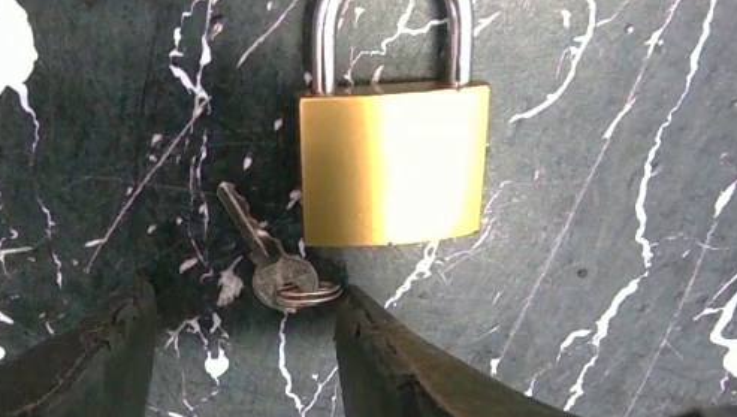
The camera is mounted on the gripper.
Query: Give me the range from the camera to pixel 17,96.
[A] 24.2 centimeters [B] 12.1 centimeters
Result: B
Query: how far away is pixel 94,277 from the camera in this shot
[A] 25.6 centimeters [B] 14.0 centimeters [C] 4.1 centimeters [D] 7.6 centimeters
Result: B
Query: Estimate depth: pixel 166,343.
[A] 25.6 centimeters [B] 43.7 centimeters [C] 15.0 centimeters
Result: C
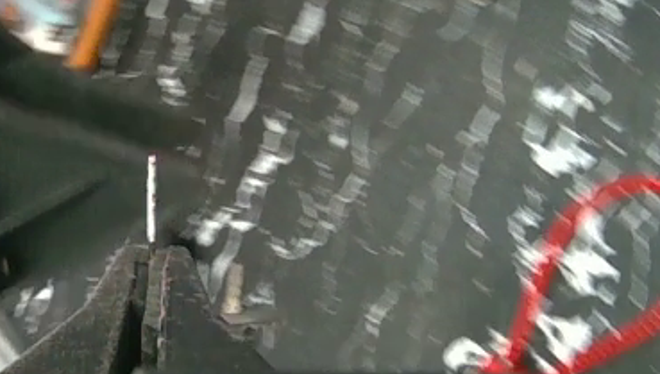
Query: Give me the range from the camera to pixel 485,308.
[A] 40.9 centimeters [B] 23.8 centimeters
Result: A
Query: how far away is pixel 473,4 from the camera in this shot
[A] 14.5 centimeters [B] 25.1 centimeters [C] 43.5 centimeters
Result: C
Query: Estimate depth: pixel 43,271.
[A] 38.0 centimeters [B] 10.9 centimeters [C] 16.5 centimeters [D] 25.0 centimeters
Result: D
